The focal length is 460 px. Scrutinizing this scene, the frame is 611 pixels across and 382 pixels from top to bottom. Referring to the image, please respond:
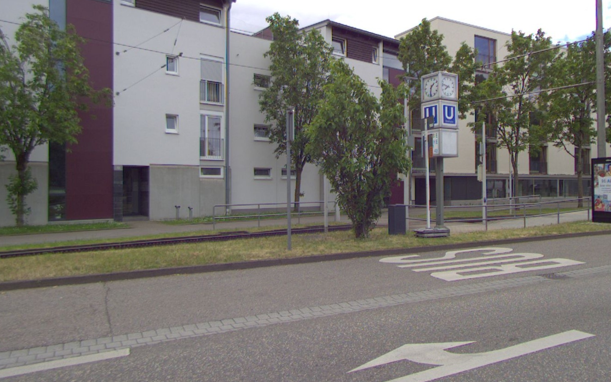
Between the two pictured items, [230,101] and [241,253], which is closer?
[241,253]

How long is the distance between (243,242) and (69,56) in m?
9.73

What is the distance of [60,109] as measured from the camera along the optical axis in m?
15.4

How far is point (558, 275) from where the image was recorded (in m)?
7.75

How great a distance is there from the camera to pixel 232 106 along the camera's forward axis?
2459cm

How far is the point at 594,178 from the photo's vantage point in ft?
54.4

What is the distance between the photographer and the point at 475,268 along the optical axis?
8.36 meters

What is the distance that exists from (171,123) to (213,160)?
8.86 feet

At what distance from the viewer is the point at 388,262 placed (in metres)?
8.81

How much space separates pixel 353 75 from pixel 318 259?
14.7 feet

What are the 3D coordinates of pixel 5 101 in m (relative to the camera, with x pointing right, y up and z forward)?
(-9.80, 2.83, 15.28)

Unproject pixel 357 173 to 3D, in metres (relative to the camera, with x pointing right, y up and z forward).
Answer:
(1.24, 0.41, 10.77)

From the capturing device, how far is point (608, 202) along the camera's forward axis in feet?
52.8

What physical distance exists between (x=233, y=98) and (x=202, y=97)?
2045 millimetres

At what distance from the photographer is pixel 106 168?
2044 cm

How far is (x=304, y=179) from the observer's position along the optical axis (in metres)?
27.4

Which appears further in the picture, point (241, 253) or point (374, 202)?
point (374, 202)

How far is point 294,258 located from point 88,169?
1439cm

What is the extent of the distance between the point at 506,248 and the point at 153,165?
16.3 metres

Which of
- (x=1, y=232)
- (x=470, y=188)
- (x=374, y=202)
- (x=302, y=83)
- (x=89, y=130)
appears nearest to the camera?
(x=374, y=202)

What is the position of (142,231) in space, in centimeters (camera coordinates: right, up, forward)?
(-549, -128, 1563)

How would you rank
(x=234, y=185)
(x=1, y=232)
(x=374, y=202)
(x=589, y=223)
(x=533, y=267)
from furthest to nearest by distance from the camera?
(x=234, y=185) > (x=1, y=232) > (x=589, y=223) > (x=374, y=202) > (x=533, y=267)

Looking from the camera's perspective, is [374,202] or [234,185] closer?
[374,202]
